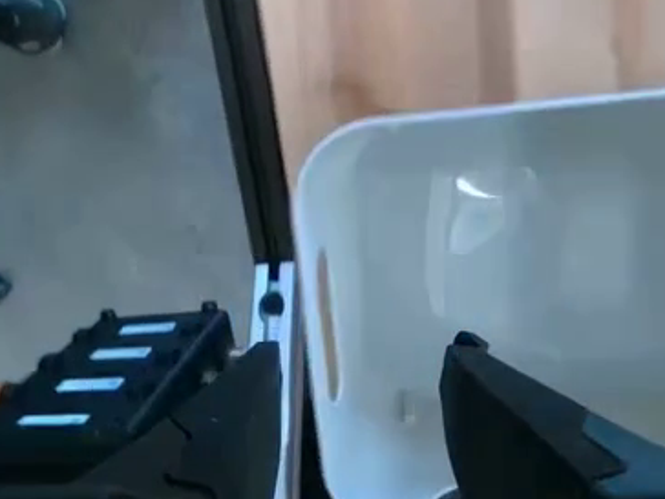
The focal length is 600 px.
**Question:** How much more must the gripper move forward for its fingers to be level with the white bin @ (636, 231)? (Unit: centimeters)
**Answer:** Roughly 13.2 centimeters ahead of the tips.

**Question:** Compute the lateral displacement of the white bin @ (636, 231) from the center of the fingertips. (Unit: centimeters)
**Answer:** Probably 12.2 centimeters right.

